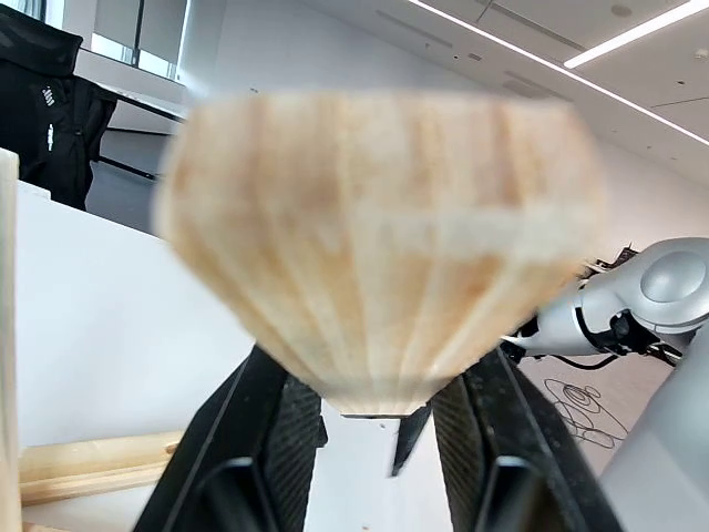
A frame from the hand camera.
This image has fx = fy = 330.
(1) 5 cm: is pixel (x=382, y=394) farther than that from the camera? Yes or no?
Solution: Yes.
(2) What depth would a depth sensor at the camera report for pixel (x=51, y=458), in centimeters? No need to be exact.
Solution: Approx. 24 cm.
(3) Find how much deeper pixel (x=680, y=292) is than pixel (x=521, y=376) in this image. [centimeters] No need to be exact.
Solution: Approx. 19 cm.
